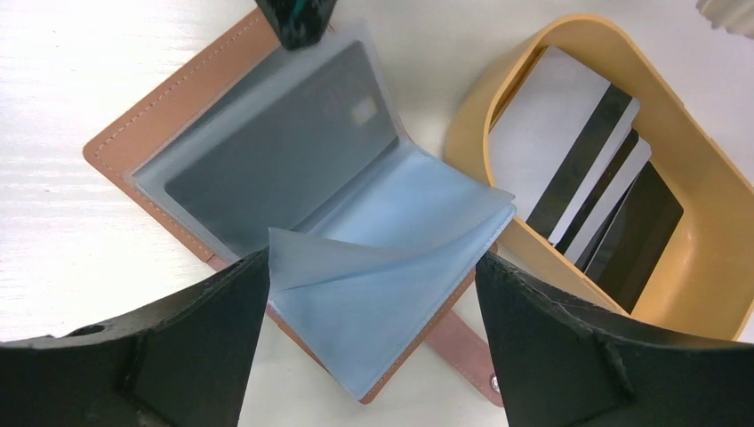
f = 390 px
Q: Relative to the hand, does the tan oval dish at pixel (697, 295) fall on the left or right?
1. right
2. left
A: 1.
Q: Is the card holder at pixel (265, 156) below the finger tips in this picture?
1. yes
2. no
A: 2.
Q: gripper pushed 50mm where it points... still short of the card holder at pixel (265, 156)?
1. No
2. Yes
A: 1.
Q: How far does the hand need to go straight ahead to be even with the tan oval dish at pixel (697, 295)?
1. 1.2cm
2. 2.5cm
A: 2.
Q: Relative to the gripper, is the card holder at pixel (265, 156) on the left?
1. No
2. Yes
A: 2.
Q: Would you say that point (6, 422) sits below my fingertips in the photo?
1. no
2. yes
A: 2.
